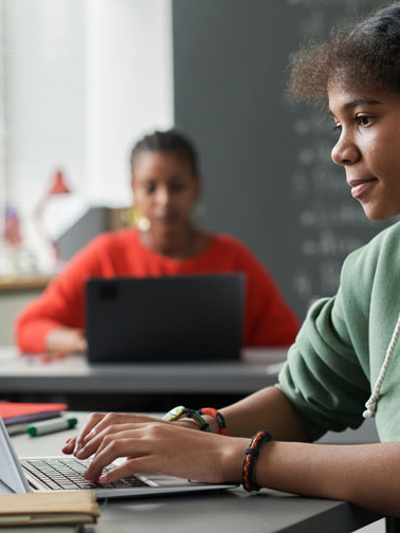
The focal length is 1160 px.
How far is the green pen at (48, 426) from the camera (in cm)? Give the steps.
Edges: (25, 432), (78, 420)
Physical span across the view ~ 8.0 cm
Span in pixels = sqrt((78 - 25)**2 + (432 - 420)**2) = 54 px
Depth = focal length * physical span / span in pixels = 1160 * 8.0 / 54 = 171.9 cm
